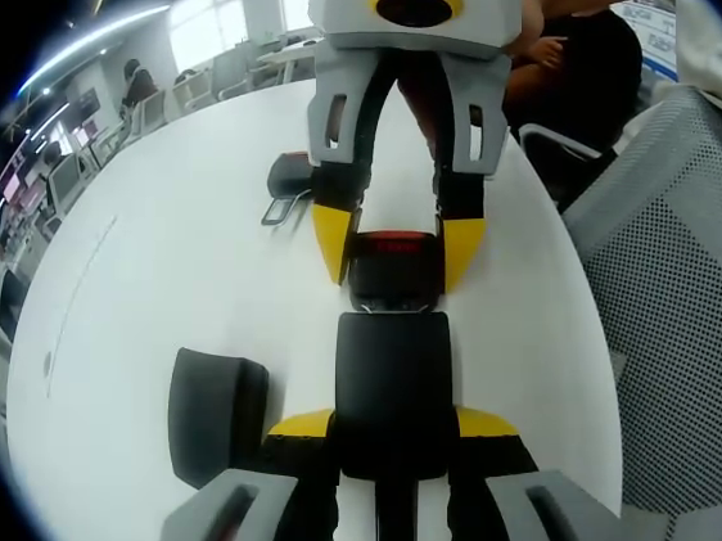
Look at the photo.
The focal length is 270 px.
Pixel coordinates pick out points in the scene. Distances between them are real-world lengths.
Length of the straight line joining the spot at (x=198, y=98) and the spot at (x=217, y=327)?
260.5 cm
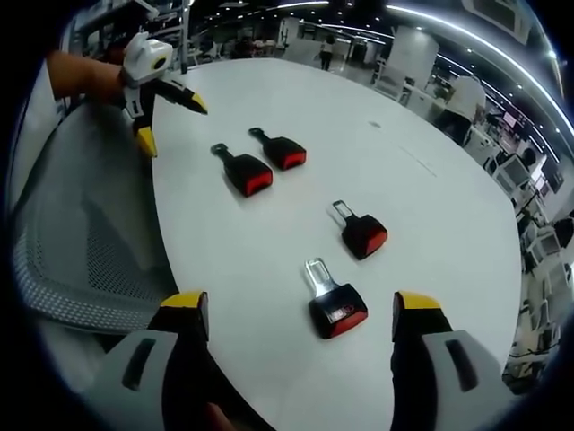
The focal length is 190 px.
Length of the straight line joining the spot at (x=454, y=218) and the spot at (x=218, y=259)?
50.3 cm
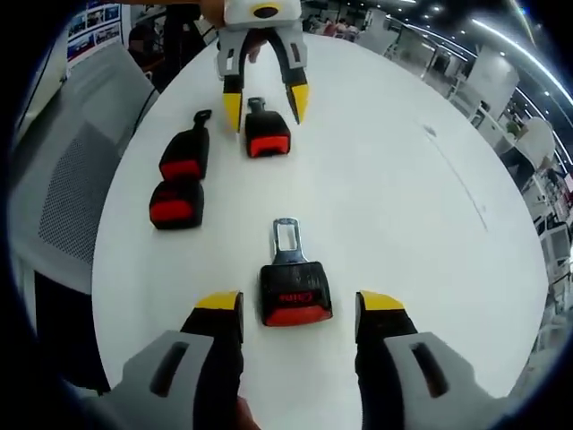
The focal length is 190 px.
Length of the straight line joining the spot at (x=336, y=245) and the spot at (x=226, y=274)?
10.7 cm
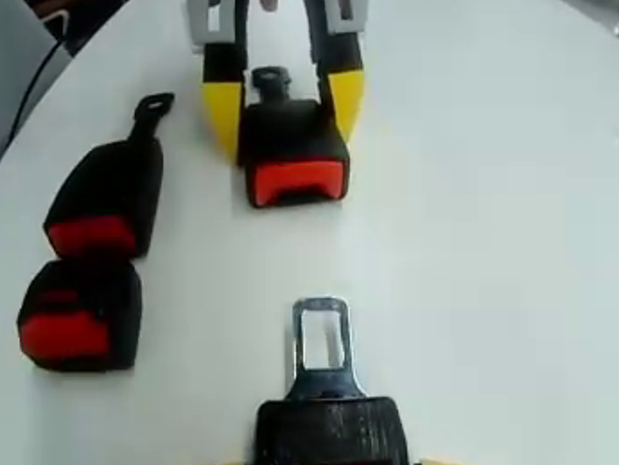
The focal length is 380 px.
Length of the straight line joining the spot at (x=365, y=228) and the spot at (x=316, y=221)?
2.6 cm
